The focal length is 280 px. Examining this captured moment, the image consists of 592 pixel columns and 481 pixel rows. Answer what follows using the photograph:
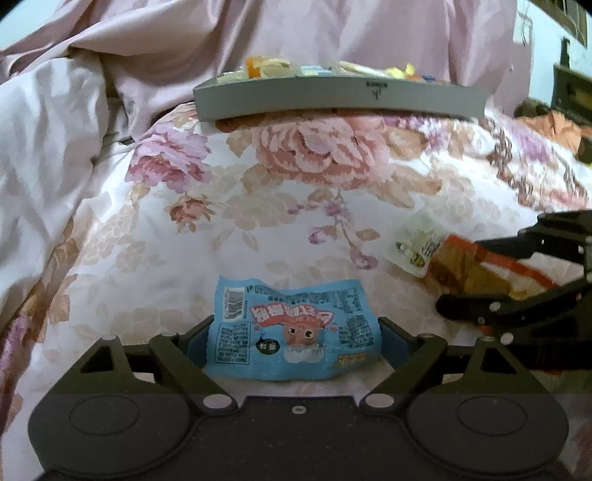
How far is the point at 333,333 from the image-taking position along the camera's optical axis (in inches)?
5.07

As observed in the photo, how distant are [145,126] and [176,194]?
0.575 feet

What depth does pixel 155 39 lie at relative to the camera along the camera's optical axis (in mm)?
243

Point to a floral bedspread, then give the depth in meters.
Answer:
[296, 207], 0.236 meters

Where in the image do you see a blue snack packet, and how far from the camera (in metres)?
(292,329), 0.127 metres

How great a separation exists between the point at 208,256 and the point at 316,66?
489mm

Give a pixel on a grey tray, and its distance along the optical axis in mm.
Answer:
(340, 98), 239 mm

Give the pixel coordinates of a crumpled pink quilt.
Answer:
(56, 155)

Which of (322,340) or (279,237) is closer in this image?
(322,340)

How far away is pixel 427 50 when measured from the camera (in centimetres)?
48.1

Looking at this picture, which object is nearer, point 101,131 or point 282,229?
point 282,229

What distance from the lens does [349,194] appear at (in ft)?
0.818

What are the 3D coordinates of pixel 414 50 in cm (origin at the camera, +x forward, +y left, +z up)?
(47.4, -27.0, 48.3)

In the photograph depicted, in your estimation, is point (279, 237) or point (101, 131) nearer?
point (279, 237)

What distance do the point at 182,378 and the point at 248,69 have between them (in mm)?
260

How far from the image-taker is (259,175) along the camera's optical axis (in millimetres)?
265

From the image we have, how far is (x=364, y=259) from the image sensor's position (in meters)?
0.194

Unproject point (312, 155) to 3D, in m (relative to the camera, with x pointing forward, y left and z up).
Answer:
(0.274, -0.014, 0.104)

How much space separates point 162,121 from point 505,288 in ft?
1.240

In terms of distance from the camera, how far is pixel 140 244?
0.206 m

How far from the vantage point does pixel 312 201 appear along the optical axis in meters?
0.241
